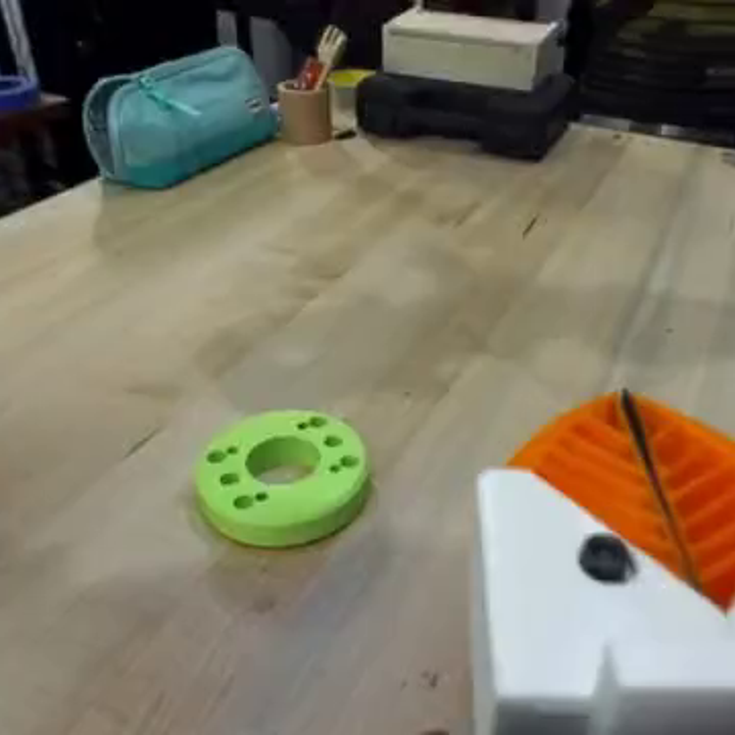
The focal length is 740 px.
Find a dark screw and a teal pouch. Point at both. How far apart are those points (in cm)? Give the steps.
Dark screw: pixel (615, 572), depth ≈ 11.1 cm
Teal pouch: pixel (174, 115), depth ≈ 72.5 cm
Gap in the image plane ≈ 40.4 cm
Depth gap = 72.5 - 11.1 = 61.4 cm
Total distance = √(gap in the image plane² + depth gap²) = √(40.4² + 61.4²) = 73.5 cm
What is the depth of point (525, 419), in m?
0.463
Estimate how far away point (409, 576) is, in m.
0.359
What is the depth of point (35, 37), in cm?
190.0
